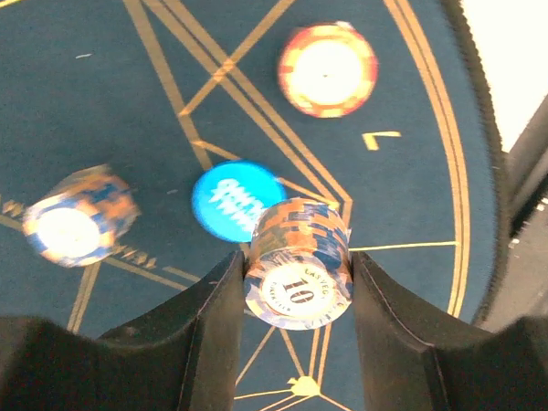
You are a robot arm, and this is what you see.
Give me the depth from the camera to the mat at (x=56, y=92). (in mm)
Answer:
Maybe 205 millimetres.
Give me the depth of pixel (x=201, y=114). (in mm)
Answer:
Maybe 205 millimetres.
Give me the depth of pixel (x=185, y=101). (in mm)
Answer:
Maybe 202 millimetres.
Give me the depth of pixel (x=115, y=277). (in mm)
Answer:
Maybe 260 millimetres.
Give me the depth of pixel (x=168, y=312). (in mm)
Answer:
Maybe 88 millimetres.
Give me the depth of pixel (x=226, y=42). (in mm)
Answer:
Maybe 187 millimetres.
